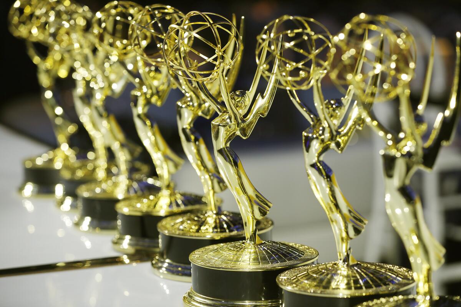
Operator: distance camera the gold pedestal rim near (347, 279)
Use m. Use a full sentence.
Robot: From the look of it, the gold pedestal rim near (347, 279) is 1.15 meters from the camera.
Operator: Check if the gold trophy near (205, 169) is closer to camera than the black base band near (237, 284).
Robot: no
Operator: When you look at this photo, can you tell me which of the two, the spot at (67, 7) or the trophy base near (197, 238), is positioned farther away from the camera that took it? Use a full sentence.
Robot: Of the spot at (67, 7) and the trophy base near (197, 238), the more remote from the camera is the spot at (67, 7).
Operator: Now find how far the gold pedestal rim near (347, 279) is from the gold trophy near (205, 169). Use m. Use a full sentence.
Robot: In the real scene, the gold trophy near (205, 169) and the gold pedestal rim near (347, 279) are separated by 0.44 meters, point to point.
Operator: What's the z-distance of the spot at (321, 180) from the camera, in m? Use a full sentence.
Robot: From where the picture was taken, the spot at (321, 180) is about 1.20 meters away.
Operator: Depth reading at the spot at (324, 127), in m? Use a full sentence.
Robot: Along the camera's viewing axis, the spot at (324, 127) is 1.19 meters out.
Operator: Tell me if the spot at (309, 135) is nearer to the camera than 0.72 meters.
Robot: no
